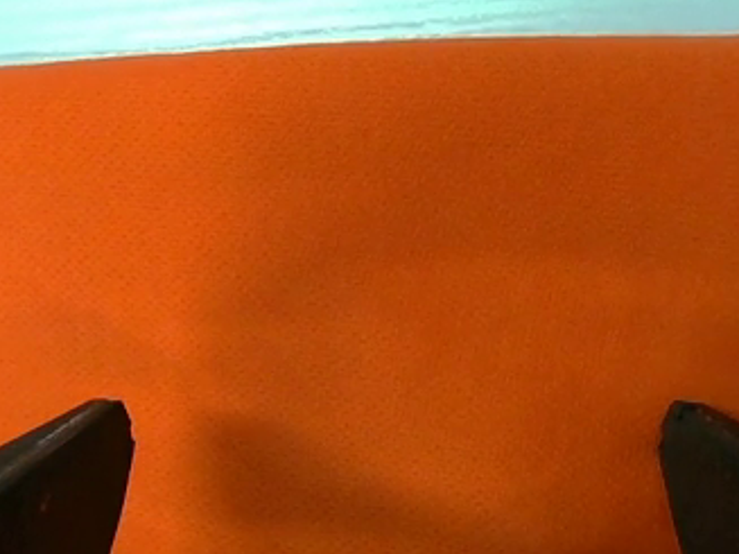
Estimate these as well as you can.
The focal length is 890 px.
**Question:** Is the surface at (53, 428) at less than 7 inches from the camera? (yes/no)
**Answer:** Yes.

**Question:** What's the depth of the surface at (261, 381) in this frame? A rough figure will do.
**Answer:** Approximately 6 inches.

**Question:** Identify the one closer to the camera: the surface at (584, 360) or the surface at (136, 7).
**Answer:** The surface at (584, 360).

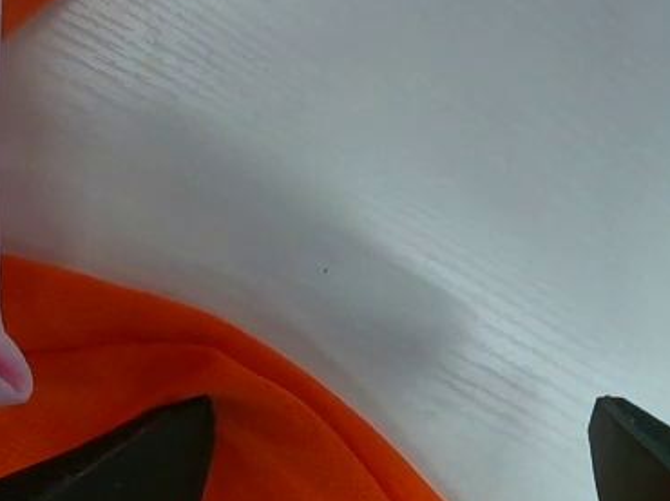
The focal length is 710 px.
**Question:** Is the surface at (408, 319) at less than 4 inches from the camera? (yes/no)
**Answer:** No.

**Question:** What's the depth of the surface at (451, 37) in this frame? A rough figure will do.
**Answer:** Approximately 6 inches.

